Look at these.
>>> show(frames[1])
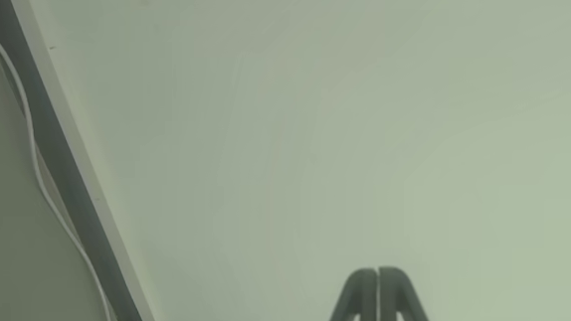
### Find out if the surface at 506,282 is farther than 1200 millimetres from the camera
No.

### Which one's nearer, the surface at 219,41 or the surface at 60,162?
The surface at 219,41.

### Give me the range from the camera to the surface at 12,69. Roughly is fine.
719 millimetres.

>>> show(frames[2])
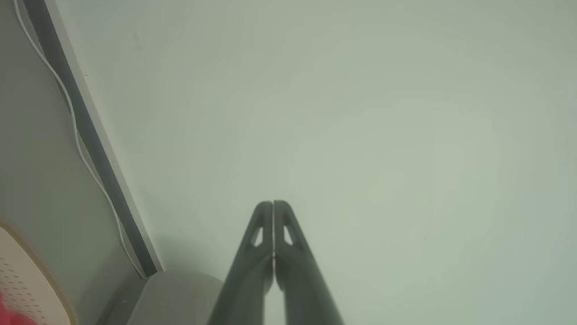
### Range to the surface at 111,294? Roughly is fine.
704 millimetres.

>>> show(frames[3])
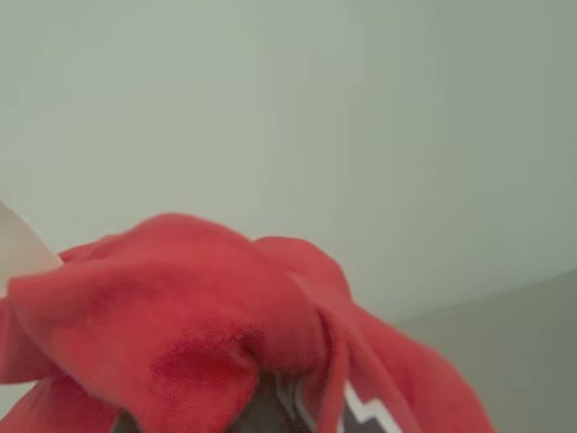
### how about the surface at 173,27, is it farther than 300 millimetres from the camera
Yes.

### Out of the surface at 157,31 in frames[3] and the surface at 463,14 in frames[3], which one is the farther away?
The surface at 463,14 in frames[3].

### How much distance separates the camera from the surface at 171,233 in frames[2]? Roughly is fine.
816 millimetres.

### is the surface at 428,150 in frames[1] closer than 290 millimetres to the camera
No.

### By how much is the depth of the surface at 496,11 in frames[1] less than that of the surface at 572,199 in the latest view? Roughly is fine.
682 millimetres.

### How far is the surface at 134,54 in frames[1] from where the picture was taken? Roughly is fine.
691 millimetres.

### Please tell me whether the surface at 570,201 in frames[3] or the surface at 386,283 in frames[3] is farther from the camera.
The surface at 570,201 in frames[3].

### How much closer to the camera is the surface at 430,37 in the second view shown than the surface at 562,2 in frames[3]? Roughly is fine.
536 millimetres.

